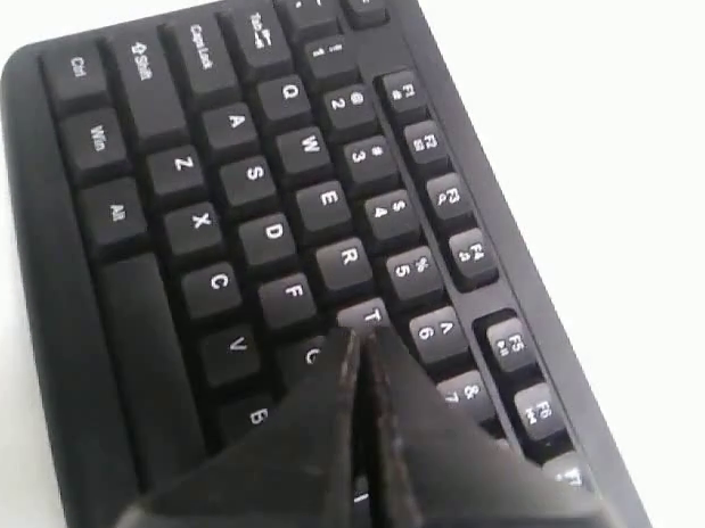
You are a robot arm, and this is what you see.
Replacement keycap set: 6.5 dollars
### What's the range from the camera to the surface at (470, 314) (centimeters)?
16.8 cm

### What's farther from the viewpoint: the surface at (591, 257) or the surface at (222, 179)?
The surface at (591, 257)

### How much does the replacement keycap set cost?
The replacement keycap set costs 6.5 dollars.

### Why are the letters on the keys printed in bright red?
The letters on the keys are actually white, not red.

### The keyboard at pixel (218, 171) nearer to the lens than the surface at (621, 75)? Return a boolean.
True

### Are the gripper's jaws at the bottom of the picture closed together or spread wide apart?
Closed together

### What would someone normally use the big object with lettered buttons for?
Typing on a computer

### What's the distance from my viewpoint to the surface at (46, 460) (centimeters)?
16.1 cm

